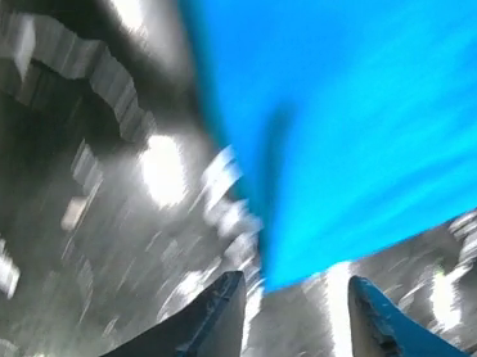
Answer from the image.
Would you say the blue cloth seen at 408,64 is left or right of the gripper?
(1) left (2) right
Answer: 2
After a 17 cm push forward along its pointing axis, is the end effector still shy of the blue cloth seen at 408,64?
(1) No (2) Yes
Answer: 1
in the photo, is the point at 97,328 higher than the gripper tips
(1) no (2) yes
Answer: 1
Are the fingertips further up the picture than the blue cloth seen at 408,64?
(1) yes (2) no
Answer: 2
